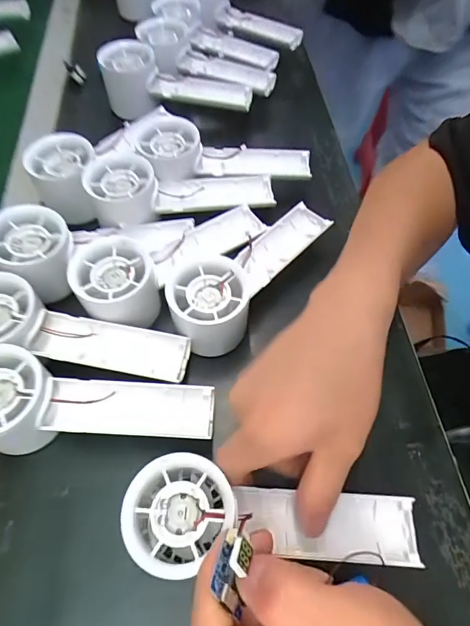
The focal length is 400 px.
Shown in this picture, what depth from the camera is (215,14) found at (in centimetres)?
49.0

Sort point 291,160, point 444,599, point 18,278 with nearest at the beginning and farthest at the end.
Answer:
point 444,599 < point 18,278 < point 291,160

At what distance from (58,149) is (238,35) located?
28.0 centimetres

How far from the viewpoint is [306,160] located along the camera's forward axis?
38.2cm

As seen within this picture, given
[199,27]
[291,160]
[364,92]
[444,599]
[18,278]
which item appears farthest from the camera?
[364,92]

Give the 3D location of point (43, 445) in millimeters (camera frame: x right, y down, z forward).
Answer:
(-125, 87, 265)

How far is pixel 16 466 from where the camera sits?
10.30 inches

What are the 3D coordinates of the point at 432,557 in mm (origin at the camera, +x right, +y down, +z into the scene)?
(119, 148, 244)

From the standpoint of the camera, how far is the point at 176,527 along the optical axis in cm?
21.1

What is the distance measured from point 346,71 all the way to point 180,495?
30.42 inches

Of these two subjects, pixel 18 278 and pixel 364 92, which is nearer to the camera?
pixel 18 278

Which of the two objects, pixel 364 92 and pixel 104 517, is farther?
pixel 364 92

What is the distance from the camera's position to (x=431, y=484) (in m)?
0.264

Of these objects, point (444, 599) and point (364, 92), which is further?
point (364, 92)

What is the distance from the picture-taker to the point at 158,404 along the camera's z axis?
262 mm

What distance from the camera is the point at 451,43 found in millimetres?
630

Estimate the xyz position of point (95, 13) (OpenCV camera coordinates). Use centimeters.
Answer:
(-20.0, -42.8, 57.7)

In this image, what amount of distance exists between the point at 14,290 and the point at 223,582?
223mm

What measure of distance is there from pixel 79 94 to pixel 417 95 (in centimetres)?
60.6

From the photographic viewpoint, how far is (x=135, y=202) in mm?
324

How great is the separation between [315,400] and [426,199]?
19.8cm

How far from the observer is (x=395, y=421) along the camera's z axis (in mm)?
281

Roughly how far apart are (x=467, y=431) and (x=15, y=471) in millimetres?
346
